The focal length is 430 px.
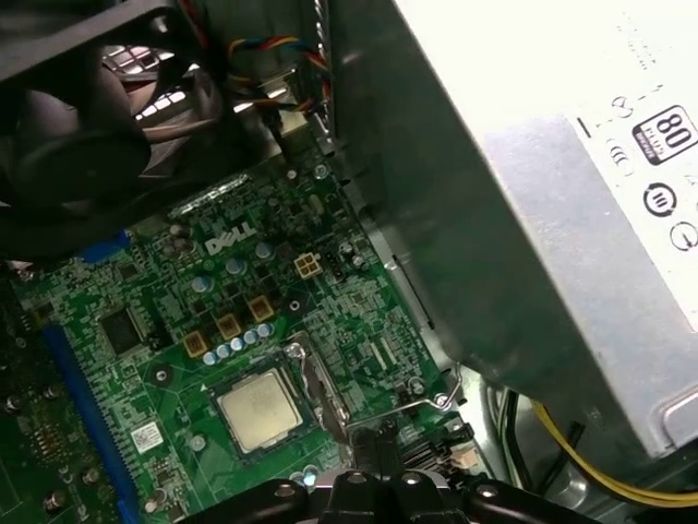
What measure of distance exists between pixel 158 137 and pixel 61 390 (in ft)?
0.43

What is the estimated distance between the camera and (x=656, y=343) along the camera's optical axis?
0.08 meters

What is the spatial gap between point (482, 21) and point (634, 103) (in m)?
0.03

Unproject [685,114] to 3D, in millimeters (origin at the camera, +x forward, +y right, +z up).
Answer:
(84, 66, 30)

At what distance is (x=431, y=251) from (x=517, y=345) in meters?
0.05

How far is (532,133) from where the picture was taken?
0.274 ft

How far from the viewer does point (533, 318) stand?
98 millimetres

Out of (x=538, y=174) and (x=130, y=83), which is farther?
(x=130, y=83)

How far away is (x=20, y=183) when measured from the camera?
0.382 feet

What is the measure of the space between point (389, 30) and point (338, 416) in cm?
17.3

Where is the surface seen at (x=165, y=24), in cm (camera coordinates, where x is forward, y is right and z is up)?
(8.8, -3.8, 5.0)

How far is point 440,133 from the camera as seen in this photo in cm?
9.7

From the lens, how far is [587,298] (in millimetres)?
81

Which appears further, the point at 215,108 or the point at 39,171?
the point at 215,108

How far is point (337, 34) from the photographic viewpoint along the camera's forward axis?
13.2cm

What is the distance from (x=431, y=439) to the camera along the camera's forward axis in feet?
0.70

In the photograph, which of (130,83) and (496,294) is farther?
(130,83)

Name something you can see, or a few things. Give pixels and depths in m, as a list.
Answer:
- motherboard (165, 349): 0.217 m
